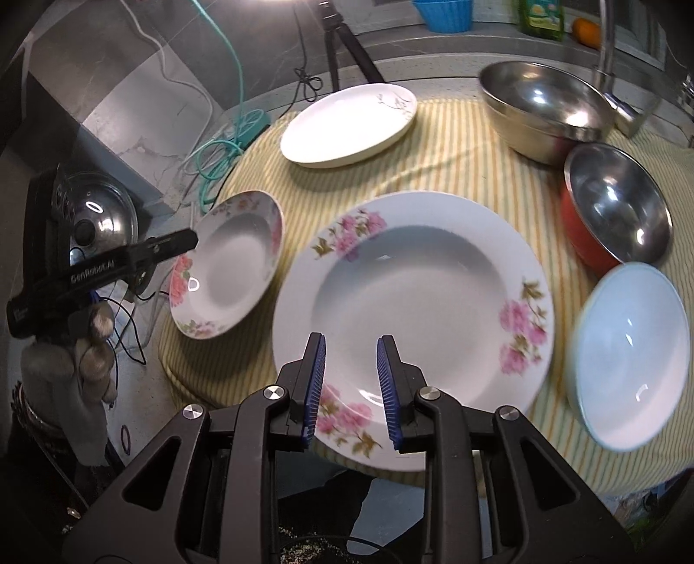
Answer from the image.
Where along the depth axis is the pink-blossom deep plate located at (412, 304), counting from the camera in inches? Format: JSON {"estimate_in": 7.6}
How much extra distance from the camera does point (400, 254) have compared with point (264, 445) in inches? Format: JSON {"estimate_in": 6.0}
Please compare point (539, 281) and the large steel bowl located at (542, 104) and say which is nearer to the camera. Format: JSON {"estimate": "point (539, 281)"}
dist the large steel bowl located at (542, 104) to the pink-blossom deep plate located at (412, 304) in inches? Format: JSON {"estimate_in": 10.2}
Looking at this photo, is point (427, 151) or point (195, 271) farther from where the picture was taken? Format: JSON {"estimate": "point (195, 271)"}
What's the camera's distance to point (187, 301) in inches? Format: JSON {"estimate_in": 10.7}
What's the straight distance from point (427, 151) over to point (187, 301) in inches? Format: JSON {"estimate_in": 12.5}
